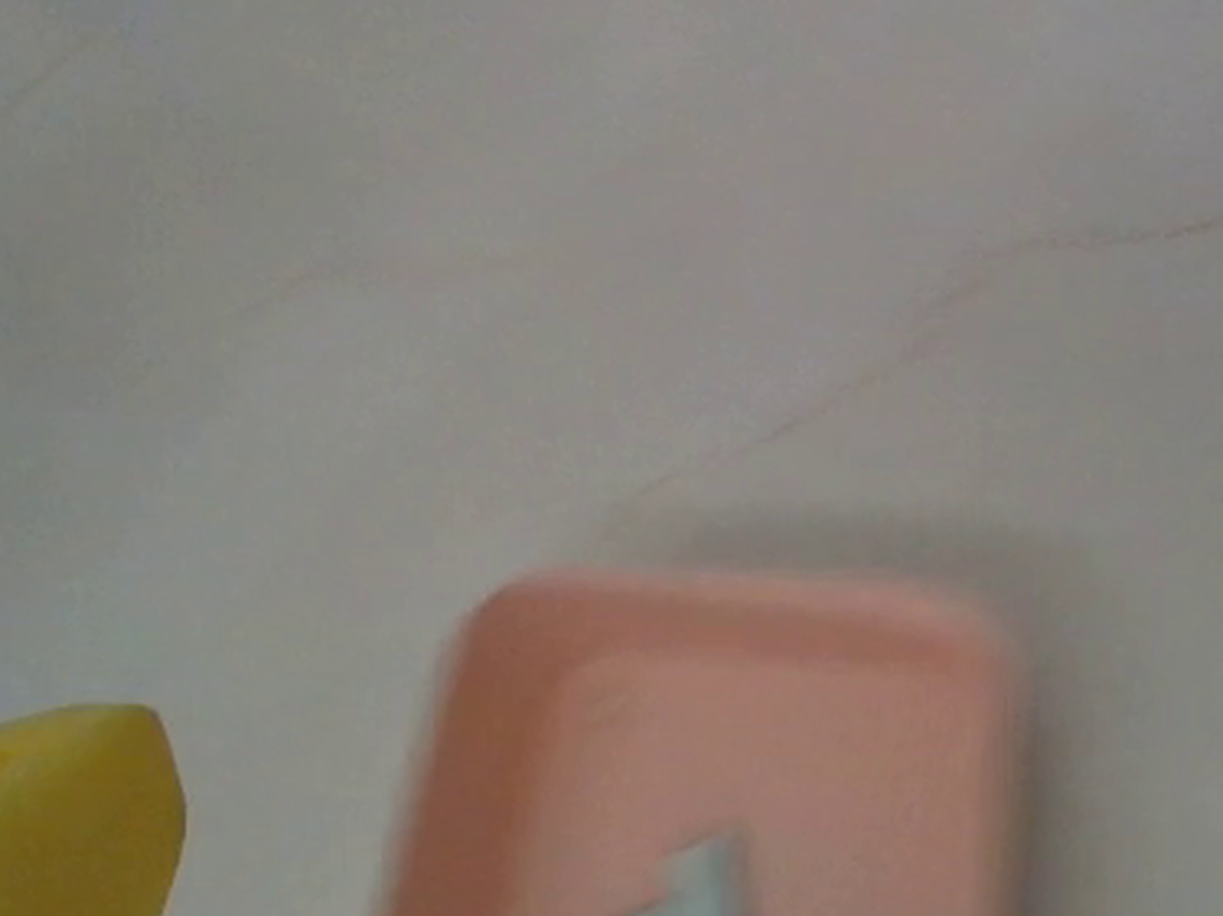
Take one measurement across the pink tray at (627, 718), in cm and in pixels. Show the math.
Physical size: about 13.3 cm
Opposite edges: (408, 831), (1012, 846)
Size in the image = sqrt((1012 - 408)^2 + (846 - 831)^2) = 604 px
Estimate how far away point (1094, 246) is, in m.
0.354
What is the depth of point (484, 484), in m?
0.373
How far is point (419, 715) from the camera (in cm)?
34.1
